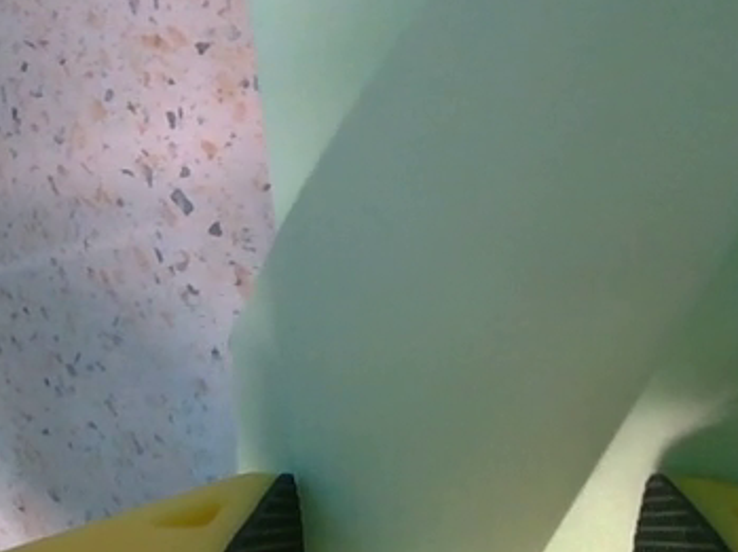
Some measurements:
tool tip to the paper at column 591, row 77	5.0 centimeters.
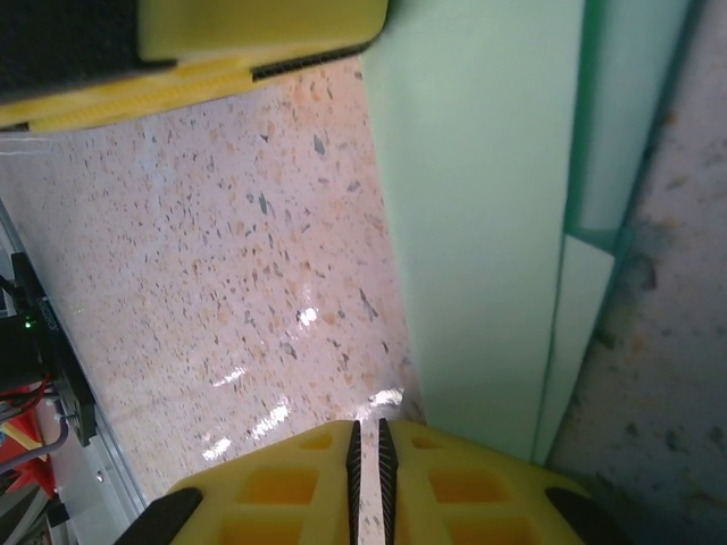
tool tip to the mint-green paper sheet at column 470, row 78	7.1 centimeters.
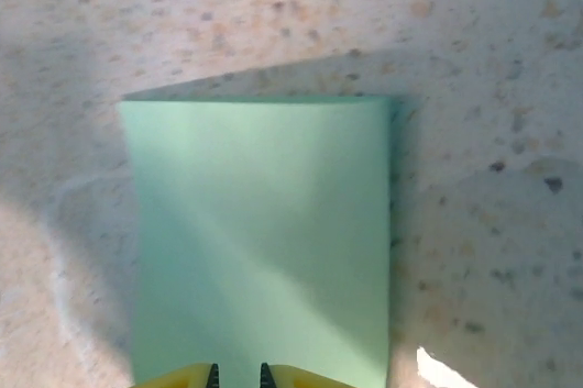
tool tip to the green sheet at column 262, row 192	4.5 centimeters.
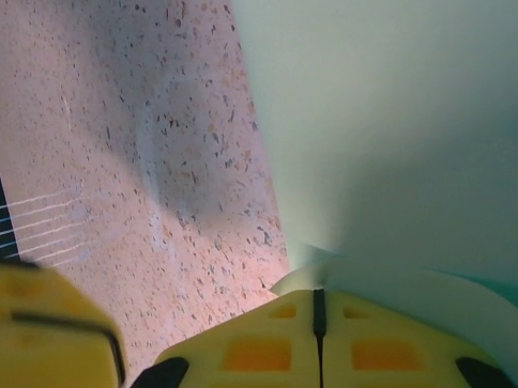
tool tip to the mint-green paper sheet at column 450, row 52	6.2 centimeters.
